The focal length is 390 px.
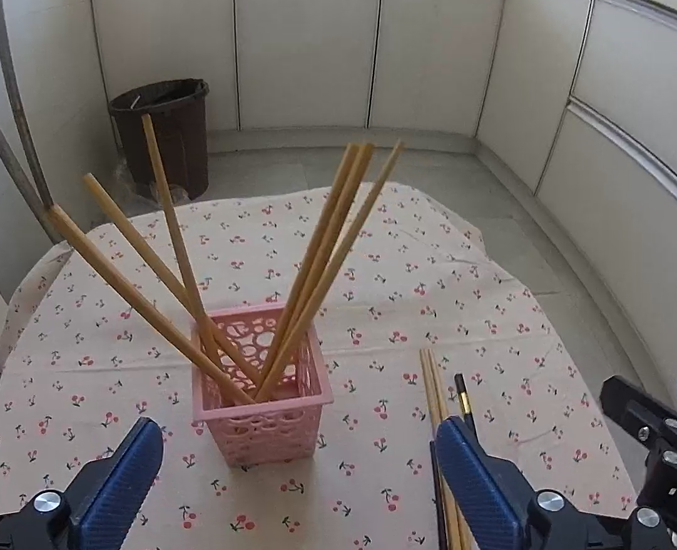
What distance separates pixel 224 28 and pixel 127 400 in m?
0.997

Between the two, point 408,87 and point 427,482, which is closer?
point 427,482

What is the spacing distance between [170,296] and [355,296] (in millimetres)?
187

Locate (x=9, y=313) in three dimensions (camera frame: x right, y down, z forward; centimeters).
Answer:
(-39.5, 3.4, 33.9)

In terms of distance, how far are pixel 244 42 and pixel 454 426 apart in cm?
110.8

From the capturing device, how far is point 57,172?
0.656 m

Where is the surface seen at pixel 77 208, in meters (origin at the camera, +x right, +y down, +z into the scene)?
(-0.607, -0.178, 0.751)

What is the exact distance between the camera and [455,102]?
1.163 metres

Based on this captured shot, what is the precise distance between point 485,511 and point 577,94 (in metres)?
1.022

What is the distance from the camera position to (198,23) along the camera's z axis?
84.1cm

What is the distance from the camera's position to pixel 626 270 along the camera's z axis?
0.688m

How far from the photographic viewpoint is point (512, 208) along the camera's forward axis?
1098 millimetres

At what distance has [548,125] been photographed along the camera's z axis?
2.914ft

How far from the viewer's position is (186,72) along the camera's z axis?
0.934 metres

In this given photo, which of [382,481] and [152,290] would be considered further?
[152,290]

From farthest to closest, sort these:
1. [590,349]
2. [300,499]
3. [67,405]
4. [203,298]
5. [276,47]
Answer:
1. [276,47]
2. [590,349]
3. [203,298]
4. [67,405]
5. [300,499]

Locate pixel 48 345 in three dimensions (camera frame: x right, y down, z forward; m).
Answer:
(-0.298, 0.064, 0.311)

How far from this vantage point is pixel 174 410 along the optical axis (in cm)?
28.3

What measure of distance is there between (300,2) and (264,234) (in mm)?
821

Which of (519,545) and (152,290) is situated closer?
(519,545)

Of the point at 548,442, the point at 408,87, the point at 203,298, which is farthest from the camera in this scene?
the point at 408,87

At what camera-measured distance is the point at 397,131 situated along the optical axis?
122.0 cm

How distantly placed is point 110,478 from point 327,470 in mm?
219
